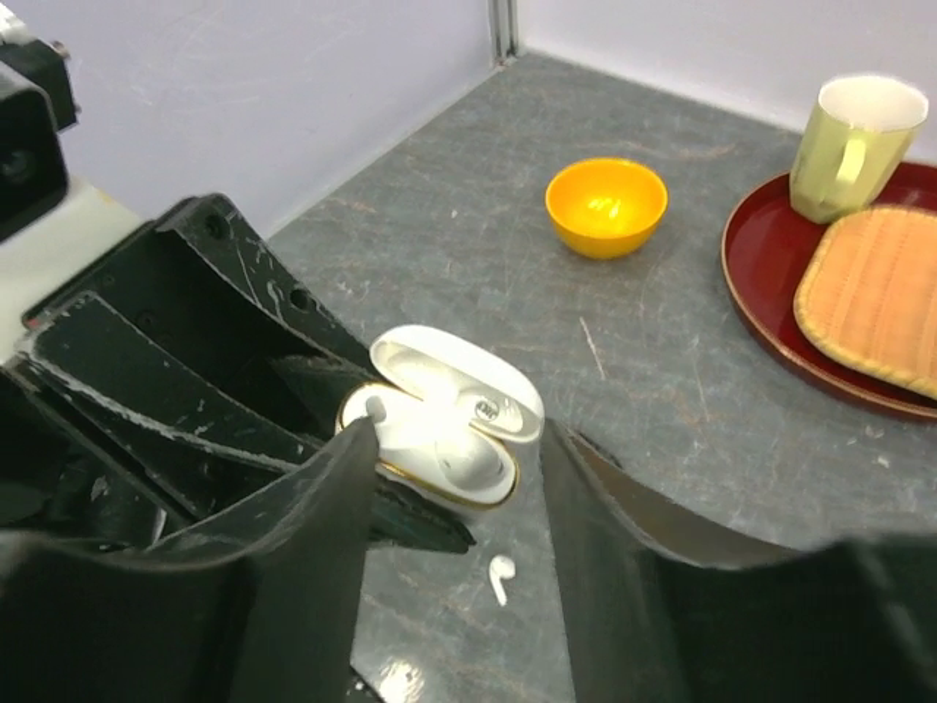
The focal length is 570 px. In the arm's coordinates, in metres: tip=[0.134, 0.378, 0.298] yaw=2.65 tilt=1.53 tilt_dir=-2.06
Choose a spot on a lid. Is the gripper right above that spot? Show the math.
Lid: at (428, 362)
Where the gripper would land: (462, 446)
Offset right in the image ~ -0.008 m
Offset up in the image ~ 0.022 m
Image right, in the arm's axes = (cos(yaw), sin(yaw)) = (cos(2.65), sin(2.65)) = (-0.882, 0.472)
Image up, in the arm's axes = (-sin(yaw), cos(yaw)) = (-0.472, -0.882)
Move = offset right * image right + offset up * image up = -0.008 * (-0.882, 0.472) + 0.022 * (-0.472, -0.882) = (-0.003, -0.023) m
Target = tip + move = (0.134, 0.378) + (-0.003, -0.023) = (0.131, 0.355) m
Length of the move = sqrt((-0.003)**2 + (-0.023)**2) = 0.023 m
Lined up (within 0.02 m)? 0.023 >= 0.02, so no
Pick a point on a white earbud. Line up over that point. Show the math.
White earbud: at (502, 570)
Where the gripper would land: (462, 446)
Offset right in the image ~ -0.010 m, after correcting for the viewing angle (in raw pixels, the point is right of the landing spot)
Offset up in the image ~ 0.049 m, after correcting for the viewing angle (in raw pixels, the point is below the landing spot)
Image right, in the arm's axes = (cos(yaw), sin(yaw)) = (cos(2.65), sin(2.65)) = (-0.882, 0.472)
Image up, in the arm's axes = (-sin(yaw), cos(yaw)) = (-0.472, -0.882)
Move = offset right * image right + offset up * image up = -0.010 * (-0.882, 0.472) + 0.049 * (-0.472, -0.882) = (-0.014, -0.048) m
Target = tip + move = (0.134, 0.378) + (-0.014, -0.048) = (0.120, 0.330) m
Length of the move = sqrt((-0.014)**2 + (-0.048)**2) = 0.050 m
Already lined up (within 0.02 m)? 0.050 >= 0.02, so no
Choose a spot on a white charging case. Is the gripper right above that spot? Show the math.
White charging case: at (454, 402)
Where the gripper would land: (462, 446)
Offset right in the image ~ -0.003 m
Offset up in the image ~ 0.016 m
Image right, in the arm's axes = (cos(yaw), sin(yaw)) = (cos(2.65), sin(2.65)) = (-0.882, 0.472)
Image up, in the arm's axes = (-sin(yaw), cos(yaw)) = (-0.472, -0.882)
Move = offset right * image right + offset up * image up = -0.003 * (-0.882, 0.472) + 0.016 * (-0.472, -0.882) = (-0.005, -0.016) m
Target = tip + move = (0.134, 0.378) + (-0.005, -0.016) = (0.129, 0.362) m
Length of the move = sqrt((-0.005)**2 + (-0.016)**2) = 0.017 m
Lined up (within 0.02 m)? 0.017 < 0.02, so yes
